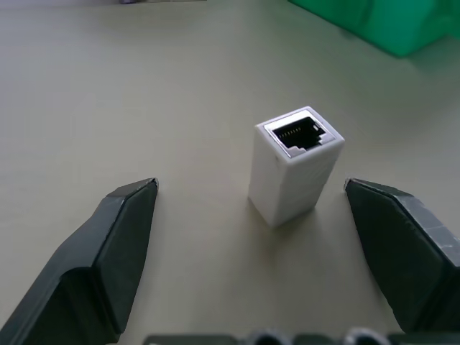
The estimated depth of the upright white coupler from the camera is 8 cm.
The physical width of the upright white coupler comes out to 3 cm.
